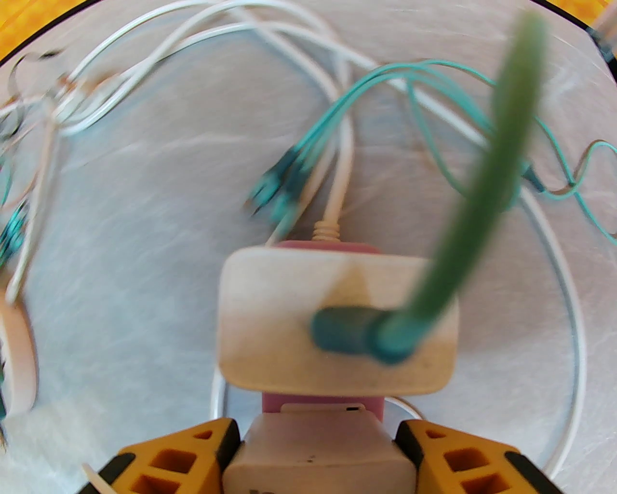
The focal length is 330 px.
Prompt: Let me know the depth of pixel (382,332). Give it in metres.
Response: 0.065

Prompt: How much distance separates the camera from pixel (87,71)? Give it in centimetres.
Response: 17.7

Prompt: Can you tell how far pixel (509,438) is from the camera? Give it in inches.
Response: 5.6

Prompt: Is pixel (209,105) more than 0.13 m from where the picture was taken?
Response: Yes

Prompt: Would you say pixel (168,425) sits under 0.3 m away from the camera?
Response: Yes

